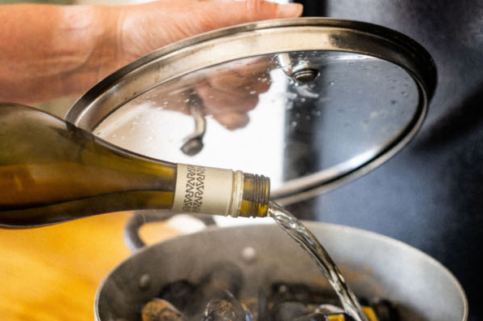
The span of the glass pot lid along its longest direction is 0.26 m.
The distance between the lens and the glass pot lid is 0.89 m.
